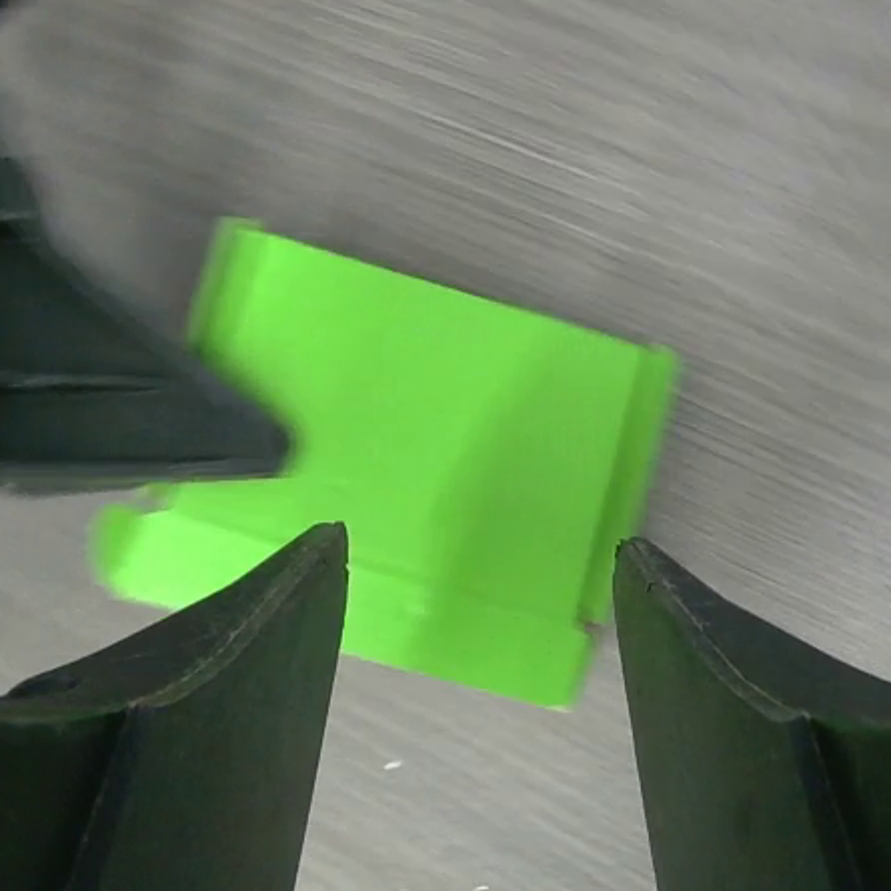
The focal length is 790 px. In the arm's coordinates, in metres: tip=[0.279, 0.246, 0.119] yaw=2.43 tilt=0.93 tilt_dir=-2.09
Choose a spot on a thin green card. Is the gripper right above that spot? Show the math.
Thin green card: at (477, 435)
Where the gripper would land: (549, 526)
Error right in the image ≈ -0.019 m
Error up in the image ≈ 0.026 m
Image right, in the arm's axes = (cos(yaw), sin(yaw)) = (cos(2.43), sin(2.43)) = (-0.757, 0.653)
Image up, in the arm's axes = (-sin(yaw), cos(yaw)) = (-0.653, -0.757)
Move = error right * image right + error up * image up = -0.019 * (-0.757, 0.653) + 0.026 * (-0.653, -0.757) = (-0.003, -0.032) m
Target = tip + move = (0.279, 0.246) + (-0.003, -0.032) = (0.276, 0.214) m
Length of the move = sqrt((-0.003)^2 + (-0.032)^2) = 0.032 m
Lined up (within 0.02 m)? 0.032 >= 0.02, so no
